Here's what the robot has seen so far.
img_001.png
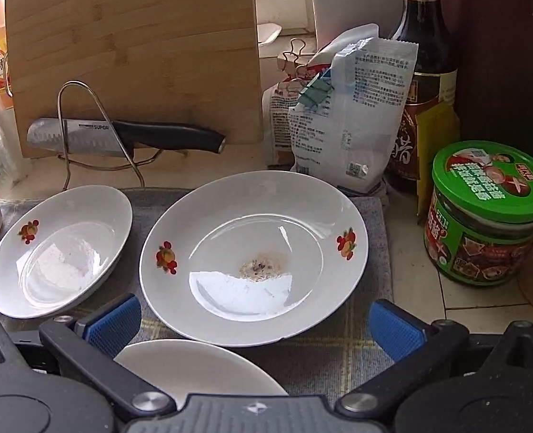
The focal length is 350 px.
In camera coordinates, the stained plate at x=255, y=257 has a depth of 29.7 cm.
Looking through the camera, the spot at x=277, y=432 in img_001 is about 4.9 cm away.
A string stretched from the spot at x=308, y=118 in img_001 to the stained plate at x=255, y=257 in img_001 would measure 14.0 cm.
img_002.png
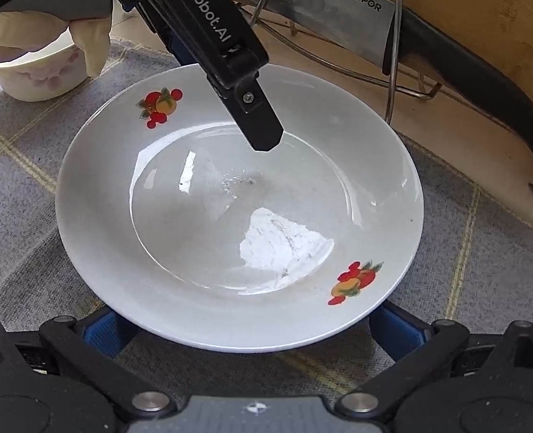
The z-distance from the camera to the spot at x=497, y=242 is 19.5 cm.
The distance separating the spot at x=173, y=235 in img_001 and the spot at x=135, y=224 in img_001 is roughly 7.6 cm.
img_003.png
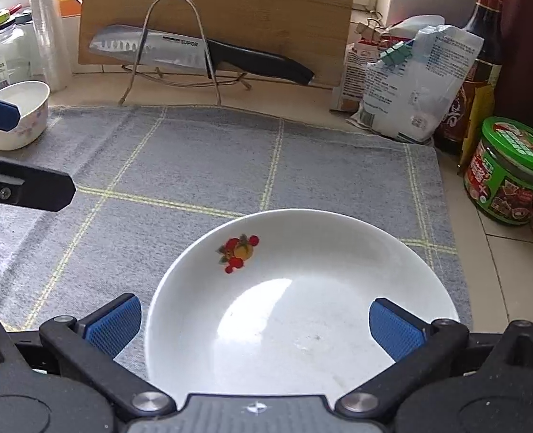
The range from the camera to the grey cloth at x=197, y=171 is 34.0 cm.
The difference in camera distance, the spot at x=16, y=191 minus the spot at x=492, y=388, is 6.2 cm.
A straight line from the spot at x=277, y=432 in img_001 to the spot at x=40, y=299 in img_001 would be 33.1 cm long.
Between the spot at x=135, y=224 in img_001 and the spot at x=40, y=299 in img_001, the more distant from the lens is the spot at x=135, y=224 in img_001.
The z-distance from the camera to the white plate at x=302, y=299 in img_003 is 23.0 cm.
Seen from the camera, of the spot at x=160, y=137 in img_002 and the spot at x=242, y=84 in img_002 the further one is the spot at x=160, y=137 in img_002.
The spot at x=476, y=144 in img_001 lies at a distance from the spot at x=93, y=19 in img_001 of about 41.2 cm.
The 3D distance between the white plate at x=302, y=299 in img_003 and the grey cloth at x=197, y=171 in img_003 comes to 17.4 cm.
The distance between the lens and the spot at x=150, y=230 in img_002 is 15.7 cm.
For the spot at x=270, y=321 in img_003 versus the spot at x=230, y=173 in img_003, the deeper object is the spot at x=230, y=173 in img_003.
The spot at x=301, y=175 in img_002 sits 18.3 cm from the camera.
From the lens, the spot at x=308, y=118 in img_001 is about 32.7 cm away.
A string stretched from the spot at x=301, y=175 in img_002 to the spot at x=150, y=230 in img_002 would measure 8.1 cm.
